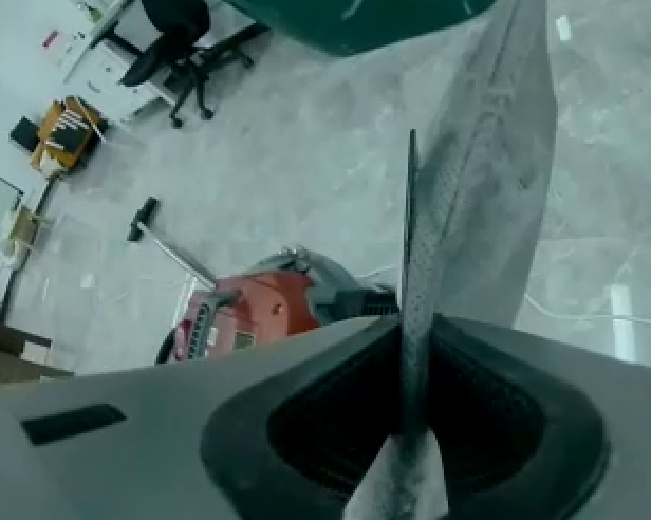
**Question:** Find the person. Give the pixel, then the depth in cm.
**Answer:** I'd need a view that shows the person, and this one doesn't.

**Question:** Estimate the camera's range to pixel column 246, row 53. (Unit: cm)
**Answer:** I'd estimate 180.3 cm.

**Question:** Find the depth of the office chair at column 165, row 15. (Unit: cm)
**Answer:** About 155.1 cm.

